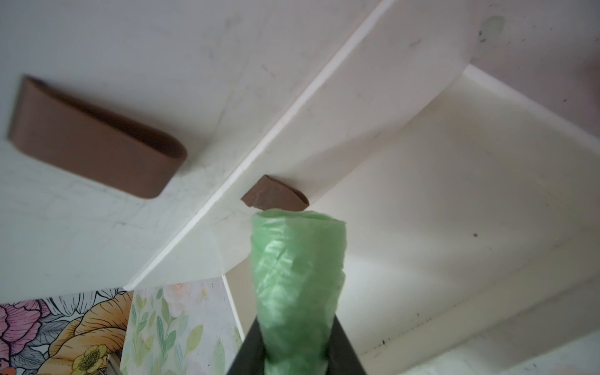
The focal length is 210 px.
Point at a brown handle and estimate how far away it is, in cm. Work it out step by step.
Pixel: (97, 142)
Endpoints: (80, 175), (107, 110)
Apparent span = √((107 - 80)² + (175 - 110)²) = 70 px
True span ≈ 1.9 cm
Distance from the camera = focal length × true span / apparent span = 210 × 1.9 / 70 = 5.7 cm
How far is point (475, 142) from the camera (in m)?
0.169
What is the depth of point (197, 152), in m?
0.080
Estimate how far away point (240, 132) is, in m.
0.082
